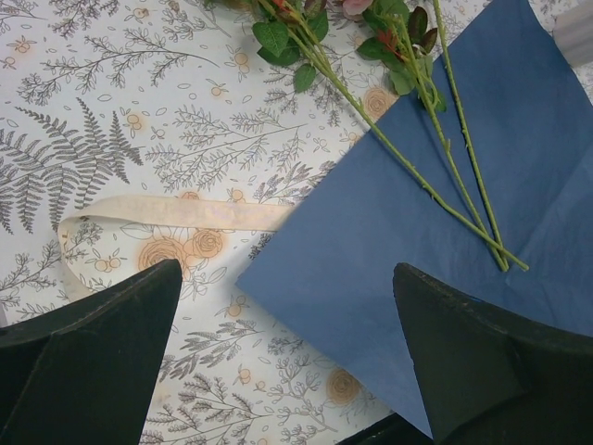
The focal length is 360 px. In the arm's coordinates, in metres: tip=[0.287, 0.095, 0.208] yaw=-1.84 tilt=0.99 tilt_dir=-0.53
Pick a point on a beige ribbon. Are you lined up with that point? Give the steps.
Beige ribbon: at (155, 210)
Going straight down, the gripper lands at: (208, 258)
Error right in the image ≈ -0.047 m
Error up in the image ≈ 0.041 m
Image right, in the arm's axes = (cos(yaw), sin(yaw)) = (cos(-1.84), sin(-1.84)) = (-0.266, -0.964)
Image up, in the arm's axes = (-sin(yaw), cos(yaw)) = (0.964, -0.266)
Move = error right · image right + error up · image up = -0.047 · (-0.266, -0.964) + 0.041 · (0.964, -0.266) = (0.052, 0.034) m
Goal = tip + move = (0.287, 0.095) + (0.052, 0.034) = (0.339, 0.129) m
Distance to move = √(0.052² + 0.034²) = 0.062 m
Lined up (within 0.02 m)? 0.062 ≥ 0.02, so no
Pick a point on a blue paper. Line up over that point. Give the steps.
Blue paper: at (321, 275)
Going straight down, the gripper lands at: (208, 258)
Error right in the image ≈ 0.109 m
Error up in the image ≈ -0.017 m
Image right, in the arm's axes = (cos(yaw), sin(yaw)) = (cos(-1.84), sin(-1.84)) = (-0.266, -0.964)
Image up, in the arm's axes = (-sin(yaw), cos(yaw)) = (0.964, -0.266)
Move = error right · image right + error up · image up = 0.109 · (-0.266, -0.964) + (-0.017) · (0.964, -0.266) = (-0.045, -0.101) m
Goal = tip + move = (0.287, 0.095) + (-0.045, -0.101) = (0.242, -0.006) m
Distance to move = √((-0.045)² + (-0.101)²) = 0.111 m
Lined up already (within 0.02 m)? 0.111 ≥ 0.02, so no
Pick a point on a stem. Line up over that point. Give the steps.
Stem: at (478, 176)
Going straight down, the gripper lands at: (208, 258)
Error right in the image ≈ 0.329 m
Error up in the image ≈ 0.100 m
Image right, in the arm's axes = (cos(yaw), sin(yaw)) = (cos(-1.84), sin(-1.84)) = (-0.266, -0.964)
Image up, in the arm's axes = (-sin(yaw), cos(yaw)) = (0.964, -0.266)
Move = error right · image right + error up · image up = 0.329 · (-0.266, -0.964) + 0.100 · (0.964, -0.266) = (0.009, -0.344) m
Goal = tip + move = (0.287, 0.095) + (0.009, -0.344) = (0.296, -0.249) m
Distance to move = √(0.009² + (-0.344)²) = 0.344 m
Lined up already (within 0.02 m)? 0.344 ≥ 0.02, so no
